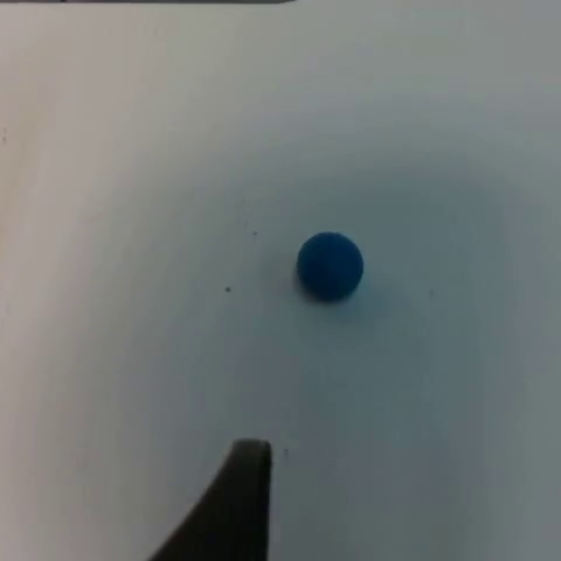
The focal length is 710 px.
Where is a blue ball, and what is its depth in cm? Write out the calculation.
Location: (329, 262)
Opposite edges: (330, 233), (330, 300)
Size in the image = 300 − 233 = 67 px
Actual size ≈ 4.2 cm
Depth = focal length × actual size / size in the image = 710 × 4.2 / 67 = 44.5 cm
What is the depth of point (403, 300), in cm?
45.8
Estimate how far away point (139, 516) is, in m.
0.39
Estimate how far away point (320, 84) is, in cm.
56.9
